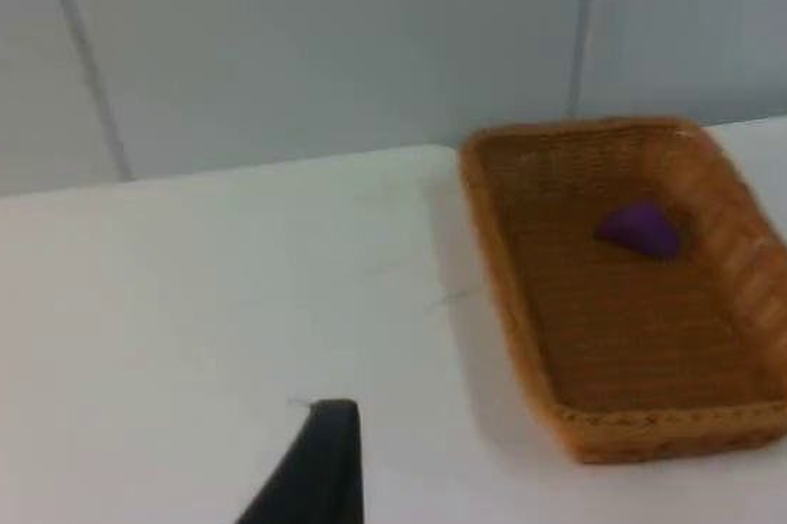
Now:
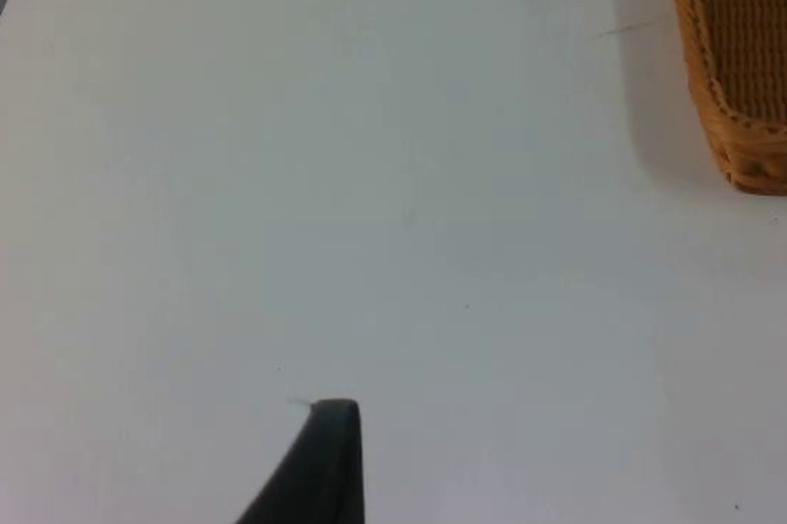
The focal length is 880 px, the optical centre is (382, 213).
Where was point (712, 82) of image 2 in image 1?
[536, 371]
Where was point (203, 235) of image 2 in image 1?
out of view
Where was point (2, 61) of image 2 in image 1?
out of view
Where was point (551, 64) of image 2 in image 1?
[387, 346]
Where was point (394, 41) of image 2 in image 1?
[231, 336]
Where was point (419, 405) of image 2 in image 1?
out of view
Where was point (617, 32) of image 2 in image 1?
[445, 305]
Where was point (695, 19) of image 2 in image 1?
[512, 303]
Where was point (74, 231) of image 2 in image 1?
out of view
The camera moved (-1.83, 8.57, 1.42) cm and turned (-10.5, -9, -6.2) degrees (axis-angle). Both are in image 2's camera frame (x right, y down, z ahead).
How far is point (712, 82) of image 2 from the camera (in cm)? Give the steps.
Match in image 1: (536, 371)
Lens distortion: small
With the camera's turn undone = (536, 371) rotated by (10.5, 9, 6.2) degrees = (670, 235)
Disparity in y = 235 - 82 = 153 px
Pixels from centre = 235 - 213 = 22 px
Depth = (focal length × move down - pixels from centre × move ahead) / disparity = (880 × 8.57 - 22 × 1.42) / 153 = (7541.6 - 31.24) / 153 = 7510.36 / 153 = 49.1 cm
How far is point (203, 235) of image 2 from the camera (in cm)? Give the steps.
Match in image 1: out of view, so can't triangulate
Depth by eye ≈ 51.1 cm
